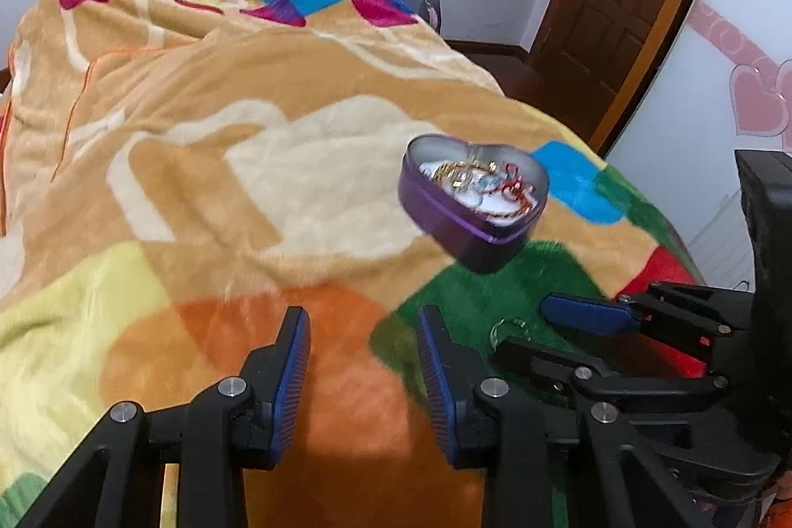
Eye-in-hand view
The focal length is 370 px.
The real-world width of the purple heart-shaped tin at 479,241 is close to 9.0cm.
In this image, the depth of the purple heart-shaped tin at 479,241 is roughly 19.8cm.
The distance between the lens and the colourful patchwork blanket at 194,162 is 22.6cm.
